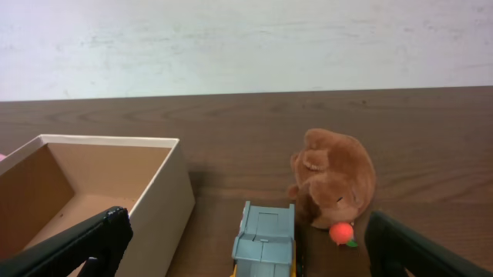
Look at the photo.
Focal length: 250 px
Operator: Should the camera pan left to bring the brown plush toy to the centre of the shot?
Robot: no
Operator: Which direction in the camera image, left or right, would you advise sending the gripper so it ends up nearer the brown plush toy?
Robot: right
